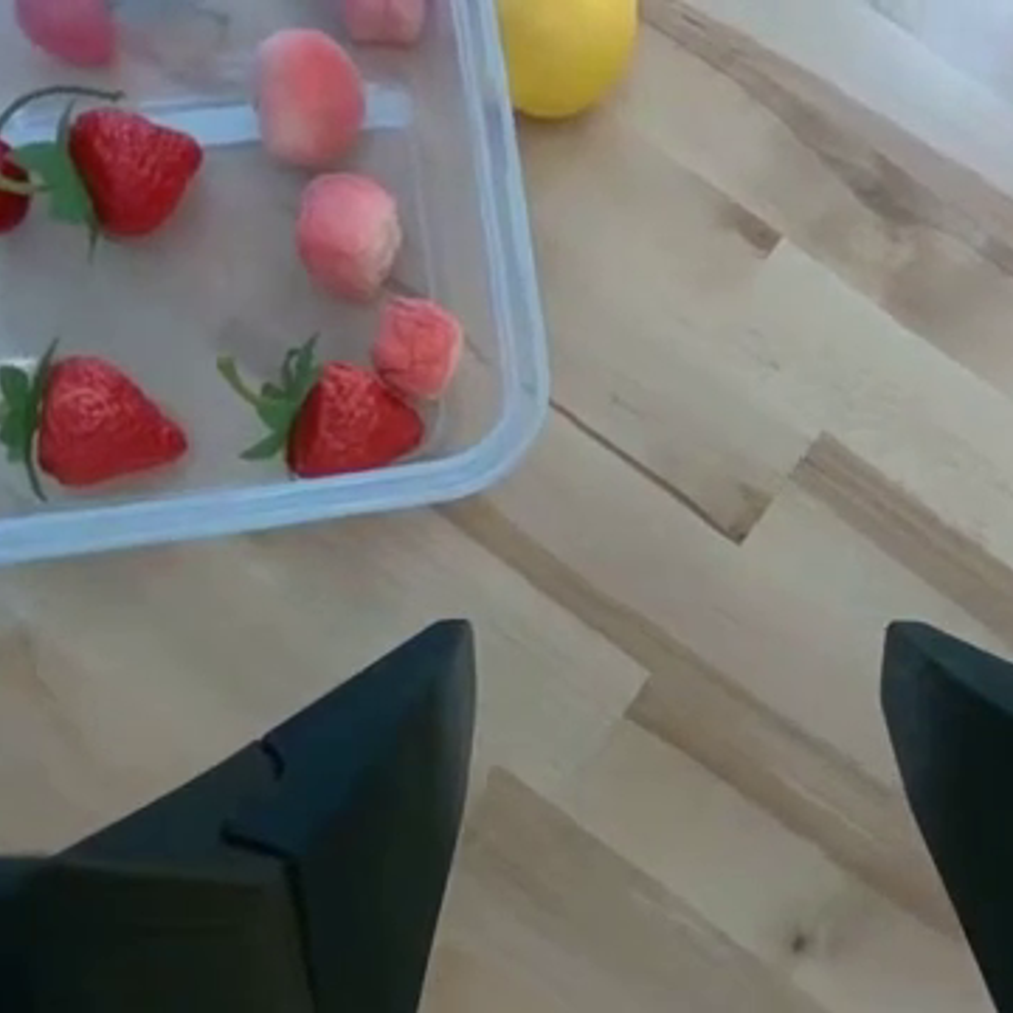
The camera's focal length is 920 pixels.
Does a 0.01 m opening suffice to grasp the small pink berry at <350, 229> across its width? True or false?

False.

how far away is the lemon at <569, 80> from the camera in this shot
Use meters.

0.257 m.

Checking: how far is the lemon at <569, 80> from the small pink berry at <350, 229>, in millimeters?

75 mm.

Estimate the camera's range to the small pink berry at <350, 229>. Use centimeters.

24.2 cm.

